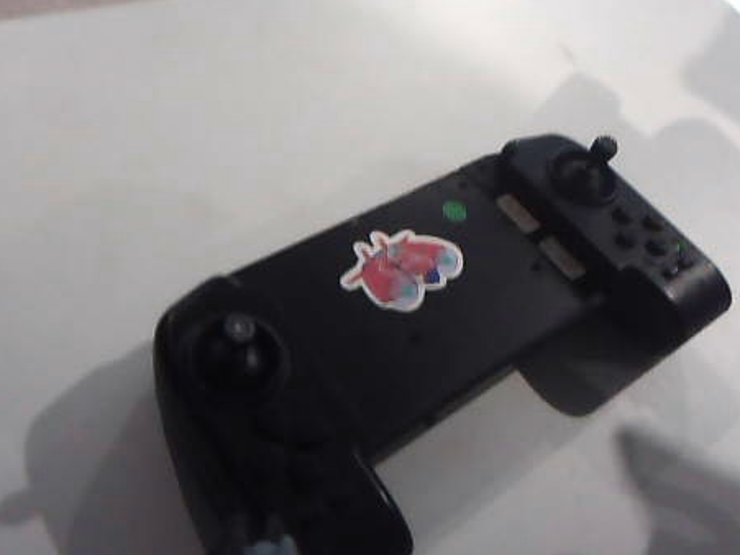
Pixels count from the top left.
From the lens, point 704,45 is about 18.4 inches away.
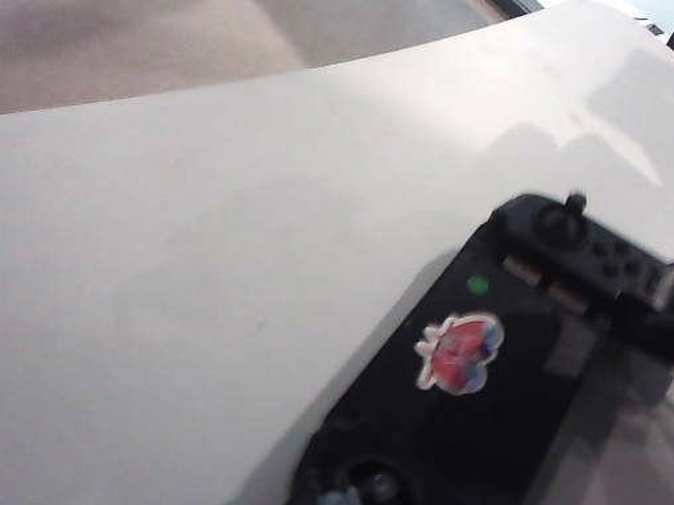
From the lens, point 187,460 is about 9.6 inches away.
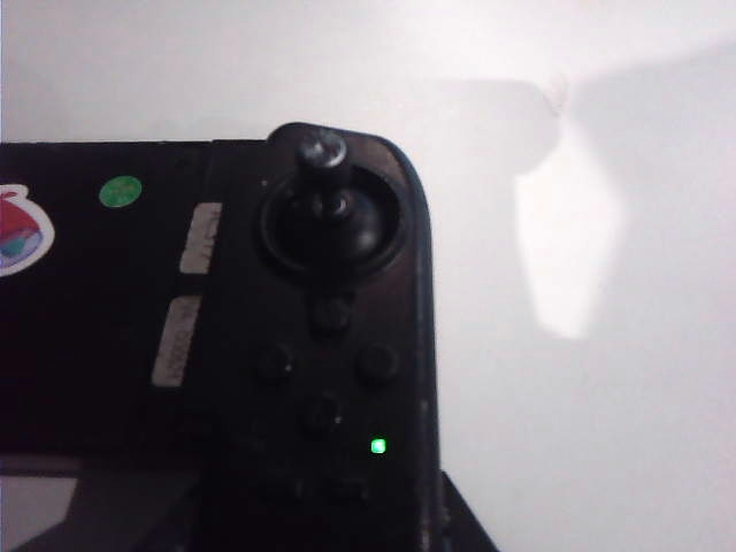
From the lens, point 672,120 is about 6.4 inches away.
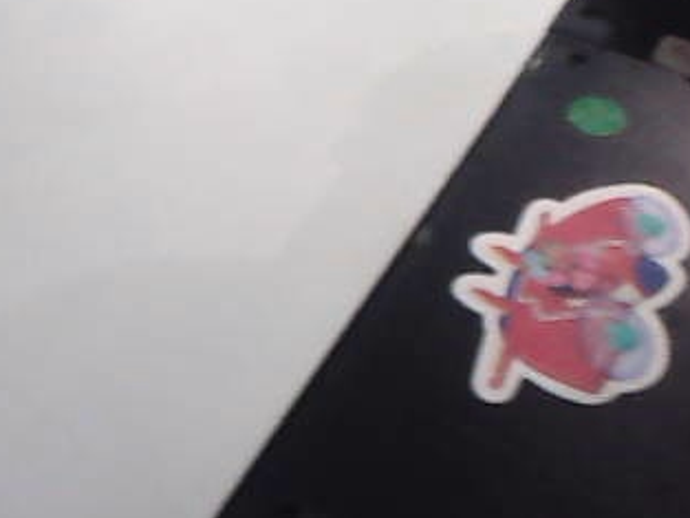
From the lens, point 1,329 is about 7.0 inches away.
